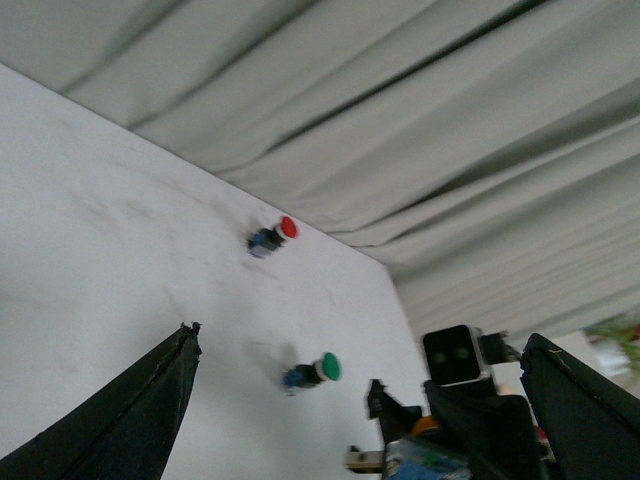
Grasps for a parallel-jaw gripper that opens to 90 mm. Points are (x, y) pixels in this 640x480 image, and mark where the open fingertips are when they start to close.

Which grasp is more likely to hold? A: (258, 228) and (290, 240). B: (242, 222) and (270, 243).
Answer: A

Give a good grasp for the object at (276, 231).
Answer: [[260, 225], [289, 247]]

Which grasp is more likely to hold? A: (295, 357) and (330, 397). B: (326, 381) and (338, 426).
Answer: A

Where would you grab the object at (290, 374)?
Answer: [[306, 352], [321, 394]]

